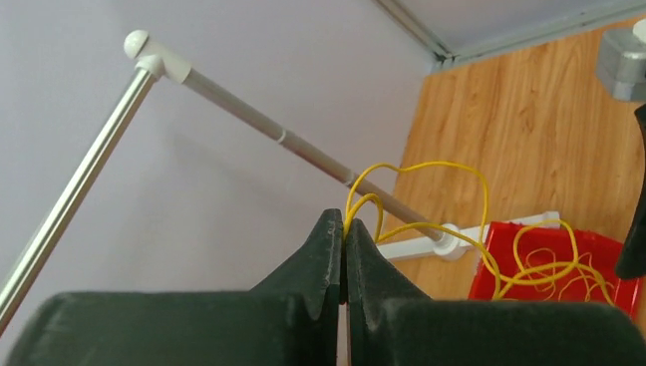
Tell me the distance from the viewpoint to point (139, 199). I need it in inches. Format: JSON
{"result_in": 24.0}
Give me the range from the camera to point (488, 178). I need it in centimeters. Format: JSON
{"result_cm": 71.8}
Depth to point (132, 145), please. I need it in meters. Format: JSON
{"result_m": 0.607}
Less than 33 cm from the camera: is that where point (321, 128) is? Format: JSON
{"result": false}
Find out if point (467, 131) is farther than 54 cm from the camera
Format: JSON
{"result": true}
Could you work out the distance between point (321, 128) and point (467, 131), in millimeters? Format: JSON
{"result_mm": 275}
